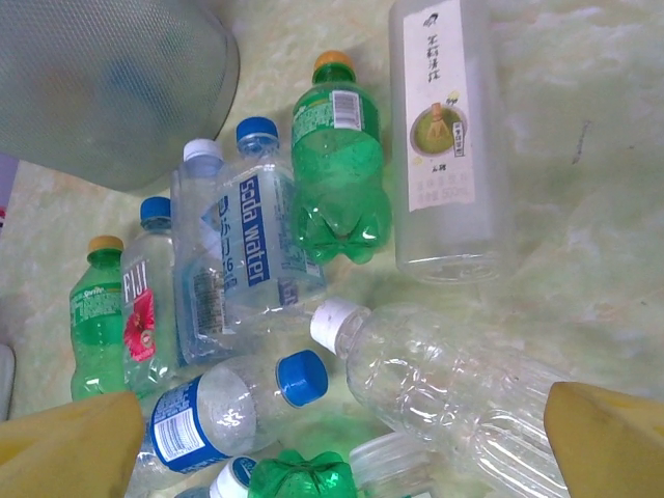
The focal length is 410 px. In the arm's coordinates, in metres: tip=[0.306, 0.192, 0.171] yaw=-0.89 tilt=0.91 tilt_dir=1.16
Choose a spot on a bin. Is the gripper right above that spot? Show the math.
Bin: at (104, 83)
Spot straight below the gripper: (460, 399)
Gap right in the image ≈ -0.216 m
Gap up in the image ≈ 0.221 m
Image right, in the arm's axes = (cos(yaw), sin(yaw)) = (cos(-0.89), sin(-0.89)) = (0.629, -0.777)
Image up, in the arm's axes = (-sin(yaw), cos(yaw)) = (0.777, 0.629)
Move = gap right × image right + gap up × image up = -0.216 × (0.629, -0.777) + 0.221 × (0.777, 0.629) = (0.036, 0.307) m
Target = tip + move = (0.306, 0.192) + (0.036, 0.307) = (0.342, 0.499) m
Distance to move = √(0.036² + 0.307²) = 0.309 m
Lined up (within 0.02 m)? 0.309 ≥ 0.02, so no
